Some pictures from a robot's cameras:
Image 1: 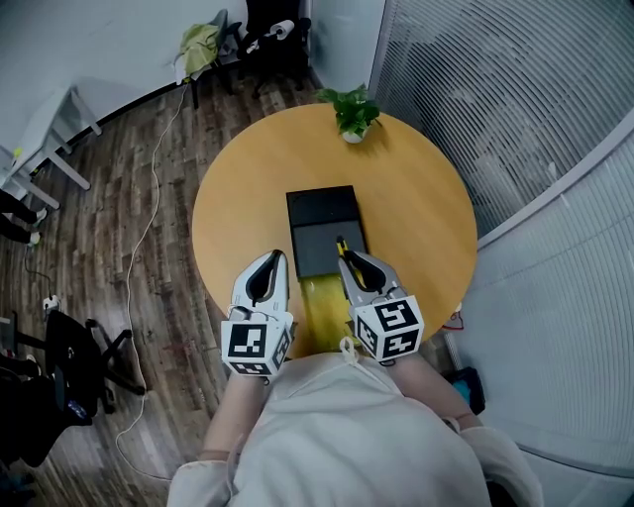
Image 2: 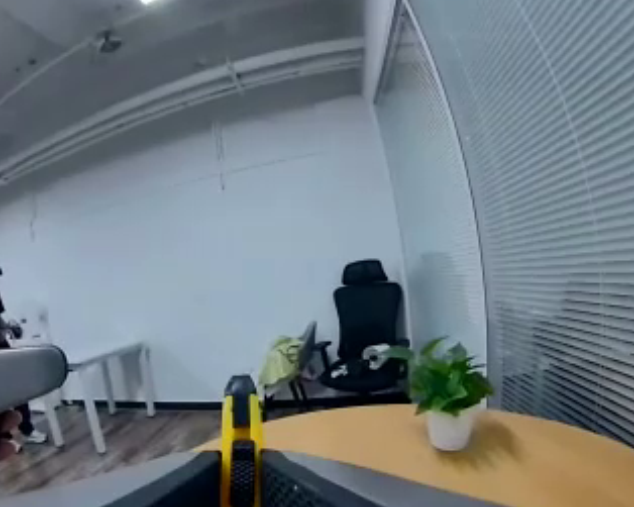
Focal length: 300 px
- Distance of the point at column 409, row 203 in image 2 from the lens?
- 196 centimeters
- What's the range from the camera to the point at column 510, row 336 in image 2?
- 97 centimeters
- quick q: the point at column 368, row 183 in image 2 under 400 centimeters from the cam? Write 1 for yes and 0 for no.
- 1
